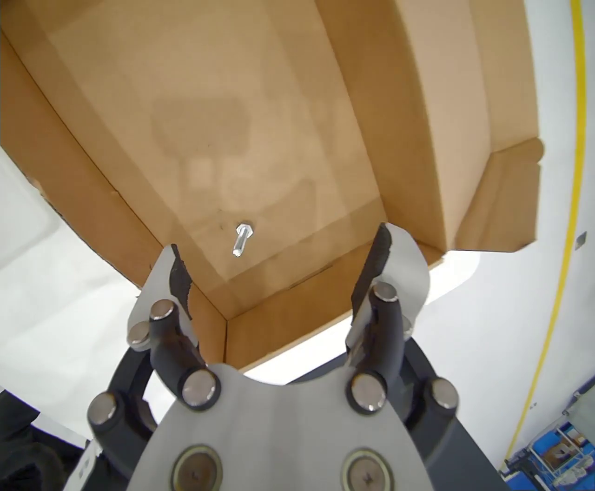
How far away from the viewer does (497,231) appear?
0.174m

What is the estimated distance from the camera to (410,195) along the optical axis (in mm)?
180

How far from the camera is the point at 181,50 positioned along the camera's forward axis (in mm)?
149

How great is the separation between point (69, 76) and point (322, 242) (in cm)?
23.3

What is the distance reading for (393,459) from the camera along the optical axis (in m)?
0.045

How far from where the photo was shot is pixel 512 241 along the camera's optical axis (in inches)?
6.38

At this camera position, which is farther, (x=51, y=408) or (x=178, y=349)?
(x=51, y=408)

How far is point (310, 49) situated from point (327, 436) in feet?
0.724

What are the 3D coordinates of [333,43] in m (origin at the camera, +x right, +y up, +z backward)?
(0.037, 0.147, -0.160)

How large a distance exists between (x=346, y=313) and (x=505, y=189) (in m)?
0.213

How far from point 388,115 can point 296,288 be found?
17.2 cm

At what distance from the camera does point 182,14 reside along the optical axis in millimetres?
141

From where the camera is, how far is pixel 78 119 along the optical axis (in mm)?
151

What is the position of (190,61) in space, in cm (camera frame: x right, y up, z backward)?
(-6.7, 12.6, -15.3)

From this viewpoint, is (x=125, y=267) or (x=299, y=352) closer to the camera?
(x=125, y=267)

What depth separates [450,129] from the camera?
15.3 centimetres

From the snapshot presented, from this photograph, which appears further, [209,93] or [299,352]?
[299,352]

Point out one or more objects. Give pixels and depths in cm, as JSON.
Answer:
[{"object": "small hex-head bolt", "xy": [241, 239], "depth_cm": 20.2}]
